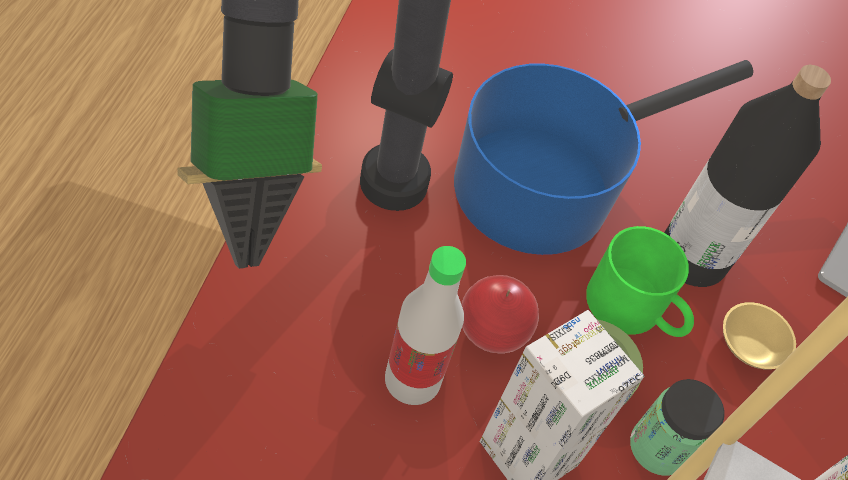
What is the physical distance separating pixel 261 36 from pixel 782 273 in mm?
798

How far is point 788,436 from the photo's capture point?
1043mm

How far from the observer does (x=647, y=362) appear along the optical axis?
1070 mm

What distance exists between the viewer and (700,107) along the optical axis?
1.308m

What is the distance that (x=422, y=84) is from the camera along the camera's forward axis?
97.7cm

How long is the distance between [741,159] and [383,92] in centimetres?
37.0

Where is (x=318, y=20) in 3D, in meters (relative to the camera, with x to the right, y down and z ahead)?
(-0.290, -0.602, 2.643)

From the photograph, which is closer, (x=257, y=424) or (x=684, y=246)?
(x=257, y=424)

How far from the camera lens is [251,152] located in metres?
0.623

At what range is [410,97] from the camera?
992 millimetres

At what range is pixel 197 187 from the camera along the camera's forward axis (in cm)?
227.3

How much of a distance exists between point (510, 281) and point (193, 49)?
174.0cm

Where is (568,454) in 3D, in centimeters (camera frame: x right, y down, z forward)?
(13.4, 19.9, 89.3)

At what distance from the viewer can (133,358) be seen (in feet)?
6.585

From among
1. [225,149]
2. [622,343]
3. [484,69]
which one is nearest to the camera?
[225,149]

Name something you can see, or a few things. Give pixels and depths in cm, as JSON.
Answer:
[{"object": "bottle", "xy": [749, 176], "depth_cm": 97.6}, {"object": "bowl", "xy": [758, 335], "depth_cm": 110.7}]

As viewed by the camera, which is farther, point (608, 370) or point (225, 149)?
point (608, 370)

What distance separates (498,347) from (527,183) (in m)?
0.259
